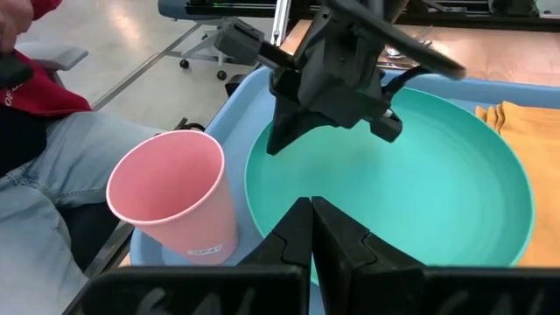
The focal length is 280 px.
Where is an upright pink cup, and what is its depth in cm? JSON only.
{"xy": [171, 192], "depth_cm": 23.9}
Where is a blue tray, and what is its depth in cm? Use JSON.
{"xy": [254, 83], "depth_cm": 41.3}
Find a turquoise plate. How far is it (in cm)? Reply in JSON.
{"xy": [411, 192], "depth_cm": 27.4}
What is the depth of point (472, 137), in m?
0.288
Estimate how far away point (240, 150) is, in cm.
34.6
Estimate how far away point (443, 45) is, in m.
0.446
